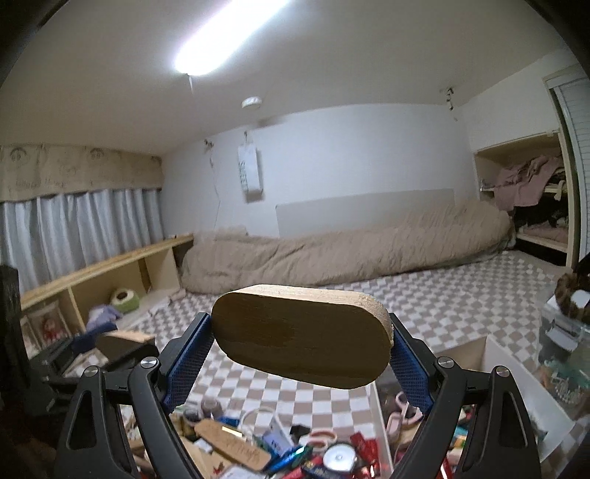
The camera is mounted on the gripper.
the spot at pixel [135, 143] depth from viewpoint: 101 centimetres.
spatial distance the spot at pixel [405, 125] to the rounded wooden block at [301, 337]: 149 centimetres.
